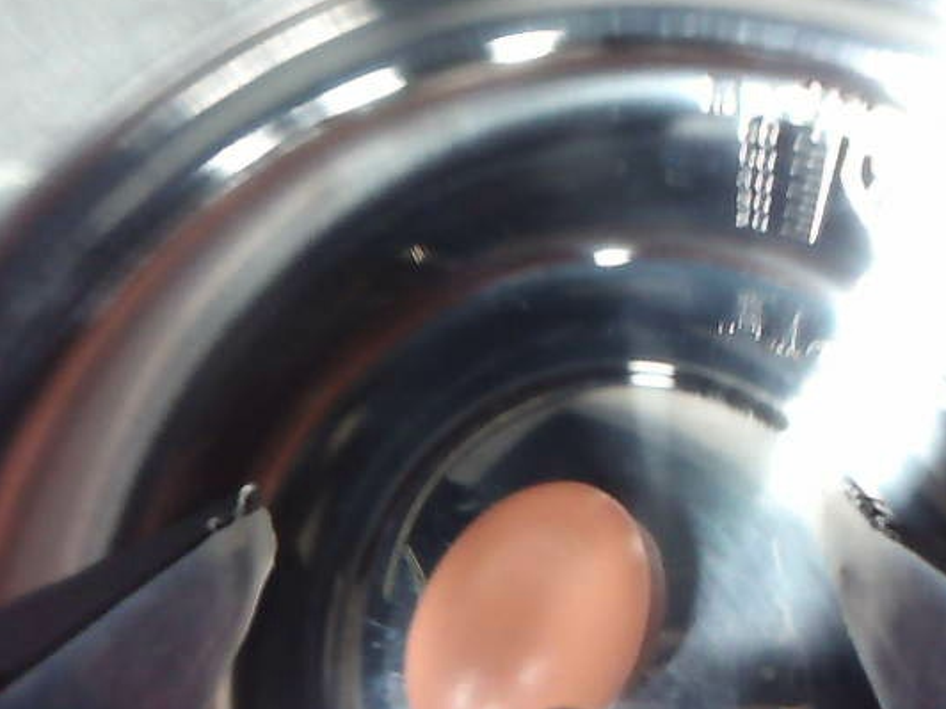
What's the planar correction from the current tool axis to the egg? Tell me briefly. 0.3cm to the left and 2.3cm down to line up with the egg.
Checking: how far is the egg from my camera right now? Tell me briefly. Roughly 14.1cm.
